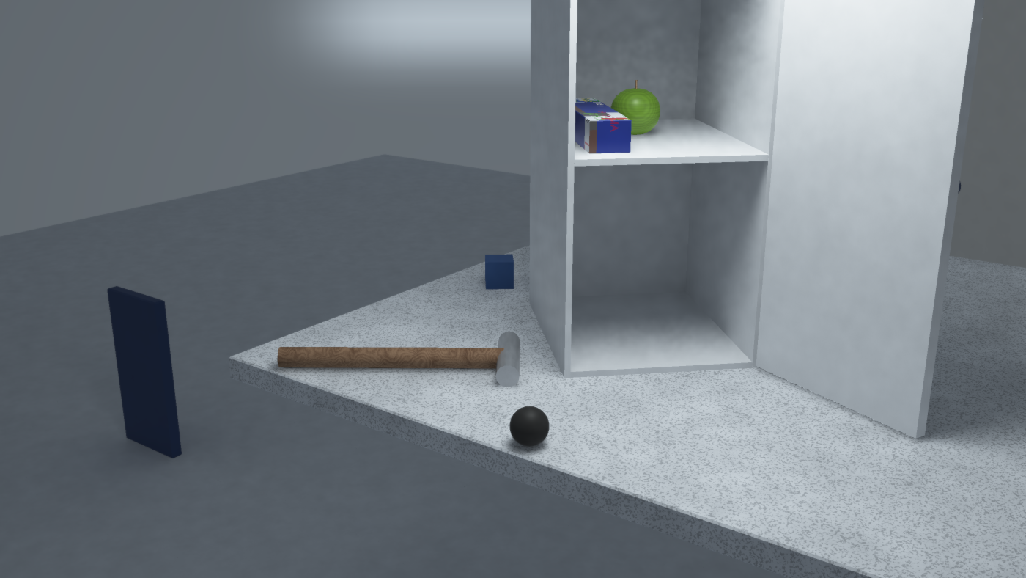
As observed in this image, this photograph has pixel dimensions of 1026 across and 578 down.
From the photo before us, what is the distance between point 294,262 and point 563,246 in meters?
3.883

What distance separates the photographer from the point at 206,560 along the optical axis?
8.051ft

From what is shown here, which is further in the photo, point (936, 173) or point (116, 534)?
point (116, 534)

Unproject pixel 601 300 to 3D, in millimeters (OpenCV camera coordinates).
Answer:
(124, 16, 1424)

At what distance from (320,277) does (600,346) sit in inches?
138.59

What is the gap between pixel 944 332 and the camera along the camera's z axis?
4.333ft

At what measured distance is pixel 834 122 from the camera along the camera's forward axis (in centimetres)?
104.6

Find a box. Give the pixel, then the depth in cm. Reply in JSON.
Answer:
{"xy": [601, 127], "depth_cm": 112.5}

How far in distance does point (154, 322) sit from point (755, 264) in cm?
208.8

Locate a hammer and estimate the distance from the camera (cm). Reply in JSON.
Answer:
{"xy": [412, 358], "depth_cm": 119.1}

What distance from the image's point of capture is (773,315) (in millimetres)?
1166

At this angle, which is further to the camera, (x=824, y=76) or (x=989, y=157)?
(x=989, y=157)

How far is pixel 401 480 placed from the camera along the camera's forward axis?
9.285ft

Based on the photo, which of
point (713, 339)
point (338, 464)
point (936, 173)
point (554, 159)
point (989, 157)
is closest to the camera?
point (936, 173)

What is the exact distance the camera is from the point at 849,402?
1.089 meters

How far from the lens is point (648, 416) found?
3.543 feet

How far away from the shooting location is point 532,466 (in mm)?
988

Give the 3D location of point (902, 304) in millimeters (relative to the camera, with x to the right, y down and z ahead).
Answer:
(388, 16, 1010)

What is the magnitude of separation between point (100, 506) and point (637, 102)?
2090mm
